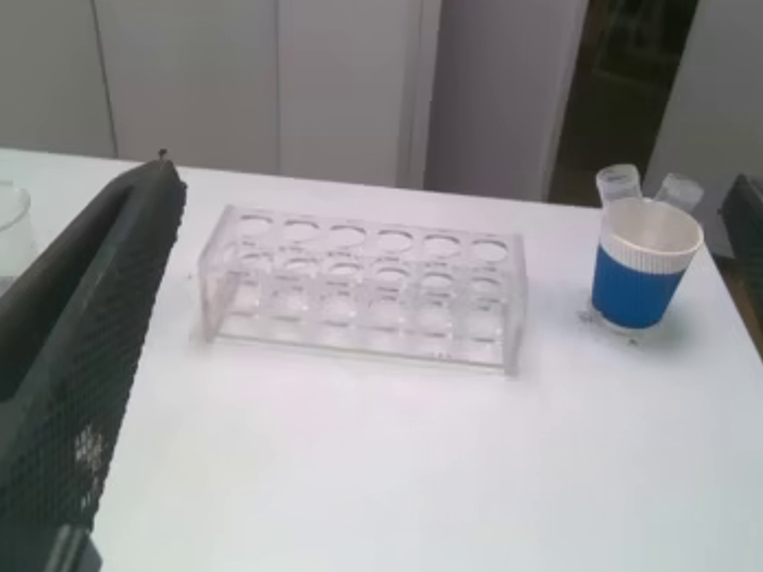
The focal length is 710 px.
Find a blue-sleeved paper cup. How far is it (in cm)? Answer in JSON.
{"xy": [650, 237], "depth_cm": 56.0}
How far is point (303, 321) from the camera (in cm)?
52.9
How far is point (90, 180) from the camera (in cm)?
72.3
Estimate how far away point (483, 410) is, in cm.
50.4
